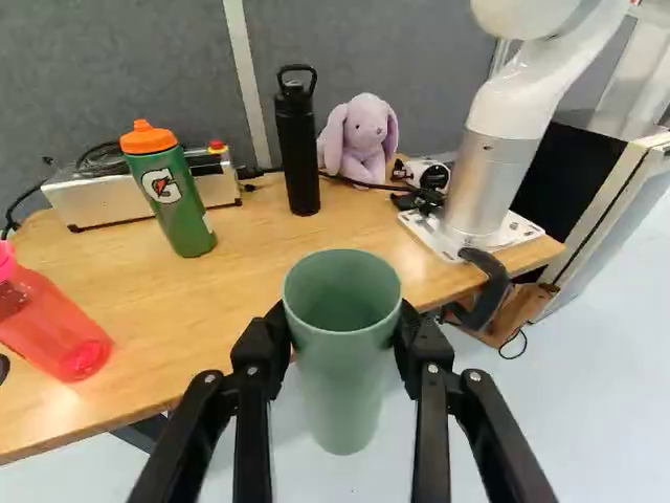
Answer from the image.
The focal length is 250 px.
Can you see a purple plush rabbit? Write 1 for yes and 0 for no.
1

Find a wooden tabletop. Give the pixel, then the depth in cm.
[236, 292], 39.4 cm

Locate a green cup and estimate the distance from the camera (cm).
[341, 394], 16.0 cm

Is the spot at pixel [176, 181] out past 26 cm from the camera? Write 1 for yes and 0 for no.
1

